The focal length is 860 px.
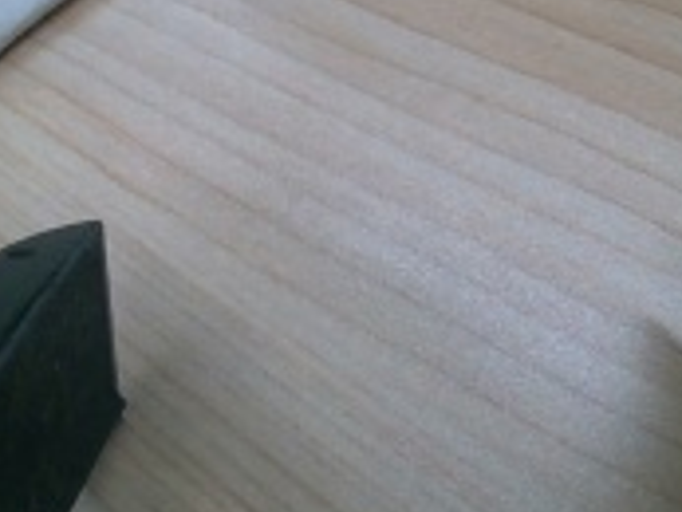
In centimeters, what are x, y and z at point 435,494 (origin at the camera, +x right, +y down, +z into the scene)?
(1.2, 2.9, 10.5)

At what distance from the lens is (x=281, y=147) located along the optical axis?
127mm

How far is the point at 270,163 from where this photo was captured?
12.6 cm

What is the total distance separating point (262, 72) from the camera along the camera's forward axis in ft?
0.435

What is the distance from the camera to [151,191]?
124 mm

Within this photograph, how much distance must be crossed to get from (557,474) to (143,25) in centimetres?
9.2

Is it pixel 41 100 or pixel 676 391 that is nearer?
pixel 676 391

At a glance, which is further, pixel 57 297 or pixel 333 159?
pixel 333 159

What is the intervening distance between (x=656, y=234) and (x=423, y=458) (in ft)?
0.151

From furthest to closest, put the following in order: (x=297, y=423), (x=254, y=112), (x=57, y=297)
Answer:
(x=254, y=112) → (x=297, y=423) → (x=57, y=297)

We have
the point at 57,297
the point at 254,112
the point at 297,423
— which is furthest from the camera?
the point at 254,112

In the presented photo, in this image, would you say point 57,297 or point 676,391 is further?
point 676,391

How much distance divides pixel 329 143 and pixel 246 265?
23 millimetres

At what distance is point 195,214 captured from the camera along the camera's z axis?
4.80 inches

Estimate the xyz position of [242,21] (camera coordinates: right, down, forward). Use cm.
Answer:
(-1.6, -3.8, 13.7)

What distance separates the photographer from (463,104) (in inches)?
5.10

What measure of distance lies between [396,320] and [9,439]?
5.8cm

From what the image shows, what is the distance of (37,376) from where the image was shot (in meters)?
0.073

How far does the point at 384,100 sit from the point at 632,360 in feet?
0.171

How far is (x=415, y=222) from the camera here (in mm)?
121

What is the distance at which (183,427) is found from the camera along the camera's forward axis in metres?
0.109

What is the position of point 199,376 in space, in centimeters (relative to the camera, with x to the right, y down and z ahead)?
(-1.8, 1.5, 11.2)
